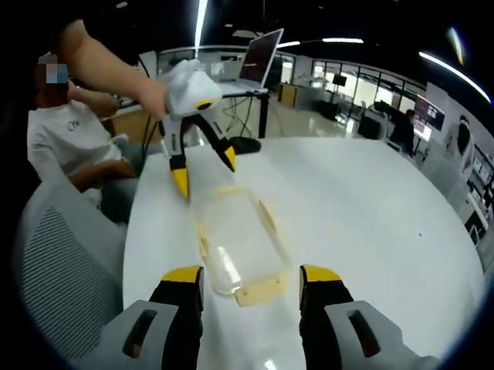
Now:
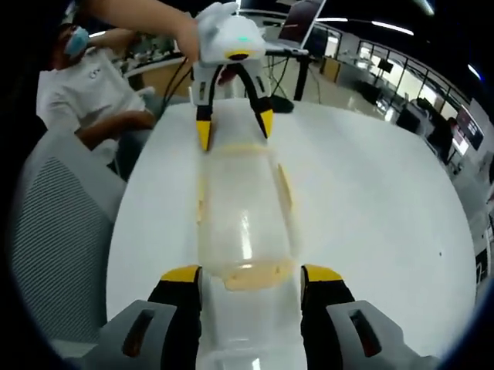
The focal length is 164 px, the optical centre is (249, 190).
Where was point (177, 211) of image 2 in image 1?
[180, 251]
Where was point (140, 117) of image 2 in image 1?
[119, 166]
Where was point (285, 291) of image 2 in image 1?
[288, 297]
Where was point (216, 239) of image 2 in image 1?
[221, 268]
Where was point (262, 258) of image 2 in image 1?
[262, 274]
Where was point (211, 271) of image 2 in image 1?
[223, 295]
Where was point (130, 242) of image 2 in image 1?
[142, 284]
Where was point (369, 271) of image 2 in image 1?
[354, 266]
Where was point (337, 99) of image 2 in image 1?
[298, 123]
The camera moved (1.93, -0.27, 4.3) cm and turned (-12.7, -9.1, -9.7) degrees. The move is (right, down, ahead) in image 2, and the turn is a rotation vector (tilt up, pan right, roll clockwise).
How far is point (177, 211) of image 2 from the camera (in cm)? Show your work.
In image 1: (180, 251)
Lens distortion: too large to triangulate
Estimated depth ≈ 19.4 cm
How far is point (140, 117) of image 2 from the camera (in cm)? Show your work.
In image 1: (119, 166)
Lens distortion: too large to triangulate
Estimated depth ≈ 51.3 cm
